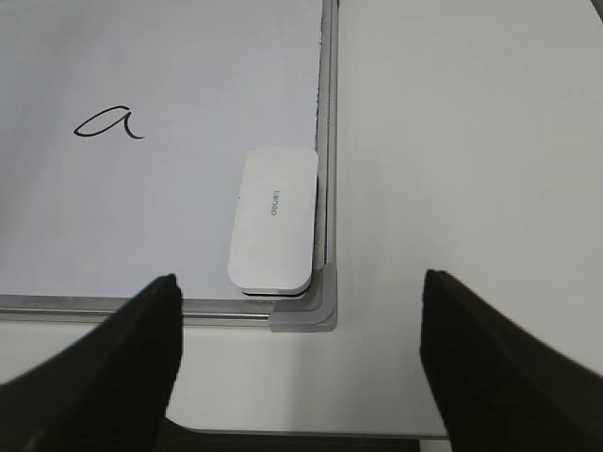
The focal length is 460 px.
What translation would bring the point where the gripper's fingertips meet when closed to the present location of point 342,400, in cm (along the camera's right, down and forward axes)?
(2.7, 10.1, 18.5)

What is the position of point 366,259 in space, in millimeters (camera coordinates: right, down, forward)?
(50, 40, 361)

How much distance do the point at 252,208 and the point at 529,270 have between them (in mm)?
214

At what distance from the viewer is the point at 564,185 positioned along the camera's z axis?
385 millimetres

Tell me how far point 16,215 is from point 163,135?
144 millimetres

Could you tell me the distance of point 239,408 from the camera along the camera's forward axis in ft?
1.011

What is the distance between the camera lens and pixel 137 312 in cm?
9.6

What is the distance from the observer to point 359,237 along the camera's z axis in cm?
37.3

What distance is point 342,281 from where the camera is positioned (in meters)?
0.353

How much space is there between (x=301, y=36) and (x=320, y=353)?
1.149 feet

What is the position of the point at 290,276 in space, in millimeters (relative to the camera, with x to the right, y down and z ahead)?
(-9, 47, 323)

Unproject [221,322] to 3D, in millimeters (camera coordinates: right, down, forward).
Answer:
(-60, 83, 337)

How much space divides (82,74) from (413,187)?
1.222 feet

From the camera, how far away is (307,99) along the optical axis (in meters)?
0.455

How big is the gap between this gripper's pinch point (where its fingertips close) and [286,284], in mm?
200

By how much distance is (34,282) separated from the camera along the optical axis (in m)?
0.365

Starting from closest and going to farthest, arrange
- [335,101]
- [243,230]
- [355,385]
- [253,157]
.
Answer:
[355,385] → [243,230] → [253,157] → [335,101]

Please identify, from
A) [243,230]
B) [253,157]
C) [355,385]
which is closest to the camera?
[355,385]

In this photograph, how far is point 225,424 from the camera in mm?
303

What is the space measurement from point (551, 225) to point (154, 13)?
0.489m

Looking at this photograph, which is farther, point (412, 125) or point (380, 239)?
point (412, 125)

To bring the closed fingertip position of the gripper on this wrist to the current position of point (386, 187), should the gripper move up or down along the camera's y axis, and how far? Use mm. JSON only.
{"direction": "up", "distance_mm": 44}

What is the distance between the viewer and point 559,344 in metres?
0.315

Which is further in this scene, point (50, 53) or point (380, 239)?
point (50, 53)

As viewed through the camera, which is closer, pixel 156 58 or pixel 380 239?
pixel 380 239

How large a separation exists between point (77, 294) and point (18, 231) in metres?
0.091

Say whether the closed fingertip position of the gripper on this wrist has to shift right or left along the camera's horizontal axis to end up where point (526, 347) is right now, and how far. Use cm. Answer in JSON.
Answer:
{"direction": "right", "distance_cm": 4.1}
